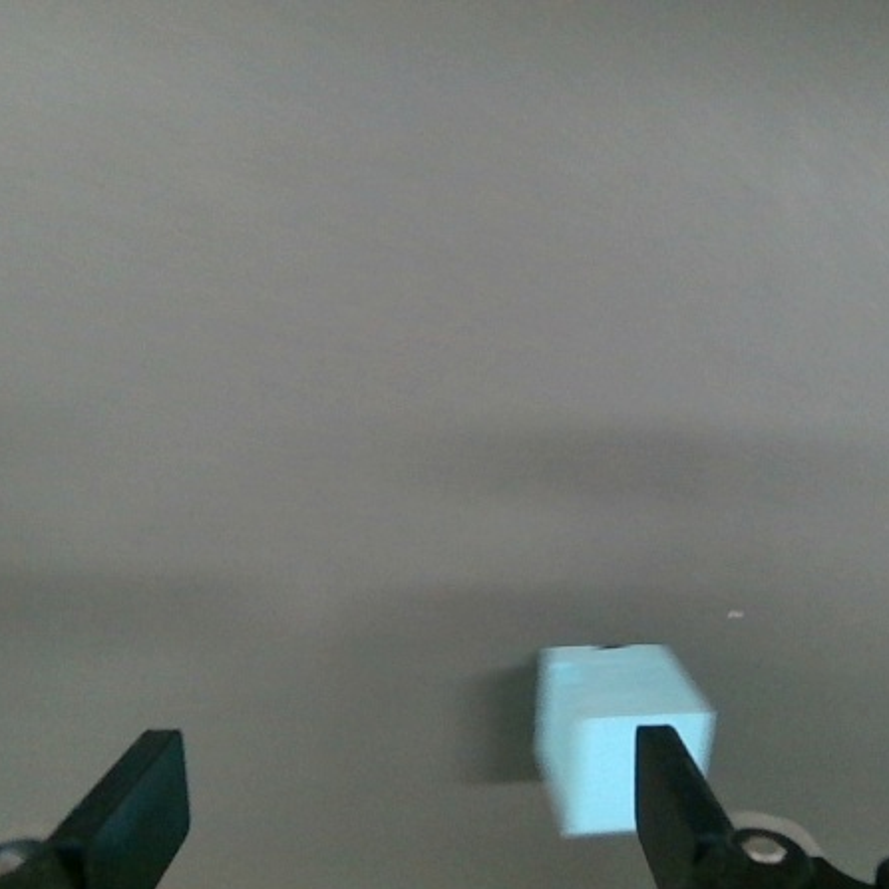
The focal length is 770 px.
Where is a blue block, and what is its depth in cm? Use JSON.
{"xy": [615, 732], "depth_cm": 31.0}
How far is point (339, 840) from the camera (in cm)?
39.0
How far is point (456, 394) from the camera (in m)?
0.334
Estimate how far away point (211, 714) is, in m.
0.362
